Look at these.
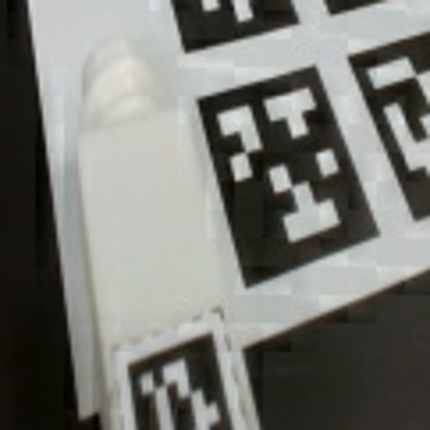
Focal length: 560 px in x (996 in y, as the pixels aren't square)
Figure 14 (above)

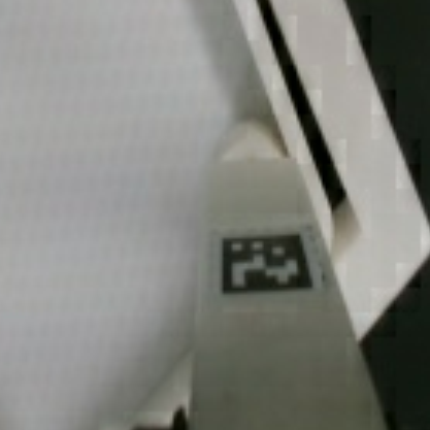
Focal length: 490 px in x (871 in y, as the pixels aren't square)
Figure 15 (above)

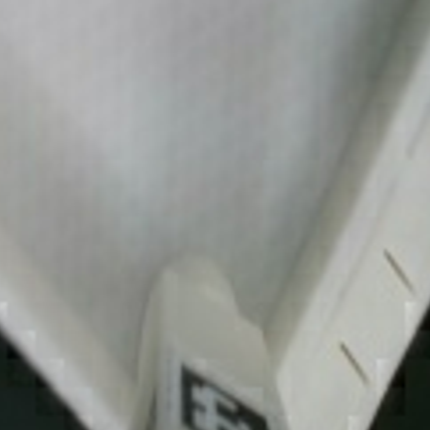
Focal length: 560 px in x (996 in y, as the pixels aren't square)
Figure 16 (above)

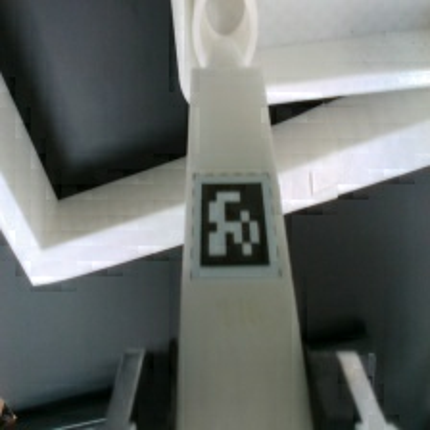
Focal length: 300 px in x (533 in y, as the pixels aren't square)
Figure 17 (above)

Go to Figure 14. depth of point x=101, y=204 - 13.7 cm.
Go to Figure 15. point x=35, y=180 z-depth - 20.9 cm.
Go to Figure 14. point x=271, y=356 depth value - 16.1 cm.
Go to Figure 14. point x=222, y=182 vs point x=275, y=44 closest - Point x=222, y=182.
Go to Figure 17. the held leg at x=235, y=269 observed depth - 7.8 cm.
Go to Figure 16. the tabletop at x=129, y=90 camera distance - 18.1 cm.
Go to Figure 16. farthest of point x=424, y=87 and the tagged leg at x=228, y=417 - Point x=424, y=87.
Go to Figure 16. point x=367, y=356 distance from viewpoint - 16.5 cm.
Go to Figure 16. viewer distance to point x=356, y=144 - 18.0 cm.
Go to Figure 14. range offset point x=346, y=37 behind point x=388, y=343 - 5.2 cm.
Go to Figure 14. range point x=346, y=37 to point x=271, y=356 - 9.2 cm.
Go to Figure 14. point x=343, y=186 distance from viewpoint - 18.9 cm.
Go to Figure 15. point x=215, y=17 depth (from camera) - 19.4 cm.
